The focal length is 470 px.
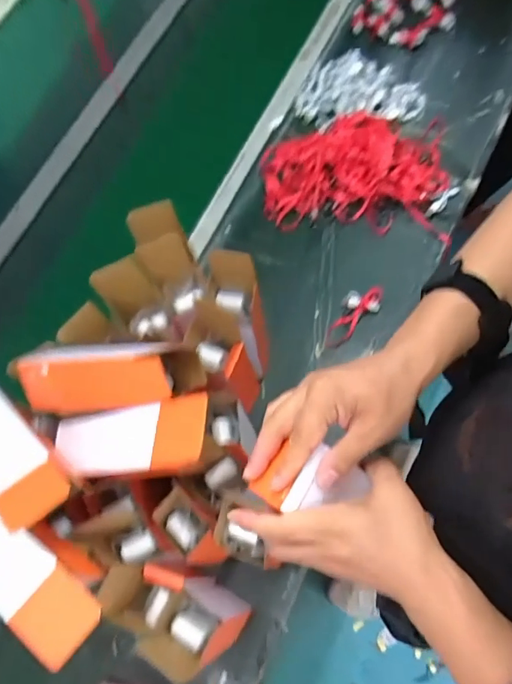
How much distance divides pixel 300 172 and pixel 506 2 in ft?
1.851

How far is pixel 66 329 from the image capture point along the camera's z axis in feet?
2.033

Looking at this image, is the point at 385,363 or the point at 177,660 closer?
the point at 385,363

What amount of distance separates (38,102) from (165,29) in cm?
39.1

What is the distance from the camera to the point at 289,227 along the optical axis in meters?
0.958

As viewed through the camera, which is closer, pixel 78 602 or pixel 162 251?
pixel 78 602

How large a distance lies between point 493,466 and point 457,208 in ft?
2.115

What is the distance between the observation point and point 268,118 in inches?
41.34

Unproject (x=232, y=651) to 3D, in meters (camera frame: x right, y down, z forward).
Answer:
(-0.033, 0.455, 0.615)

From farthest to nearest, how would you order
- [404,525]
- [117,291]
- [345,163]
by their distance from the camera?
[345,163]
[117,291]
[404,525]

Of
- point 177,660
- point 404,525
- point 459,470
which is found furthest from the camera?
point 177,660

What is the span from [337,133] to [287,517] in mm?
813

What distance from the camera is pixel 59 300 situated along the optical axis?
1125 millimetres

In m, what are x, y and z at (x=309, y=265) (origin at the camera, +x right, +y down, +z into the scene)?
(0.110, -0.122, 0.929)

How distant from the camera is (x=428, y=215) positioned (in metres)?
0.898

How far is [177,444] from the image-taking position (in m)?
0.438

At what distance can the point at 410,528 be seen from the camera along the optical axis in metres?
0.329

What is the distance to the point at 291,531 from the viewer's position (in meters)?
0.346

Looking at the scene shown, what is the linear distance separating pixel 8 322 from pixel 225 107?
113.0 cm

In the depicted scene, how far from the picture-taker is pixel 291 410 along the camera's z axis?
14.95 inches

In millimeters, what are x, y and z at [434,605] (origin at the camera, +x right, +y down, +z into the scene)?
(131, 194, 301)

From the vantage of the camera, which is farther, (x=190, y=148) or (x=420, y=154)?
(x=190, y=148)

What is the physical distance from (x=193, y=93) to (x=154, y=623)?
1.587 meters
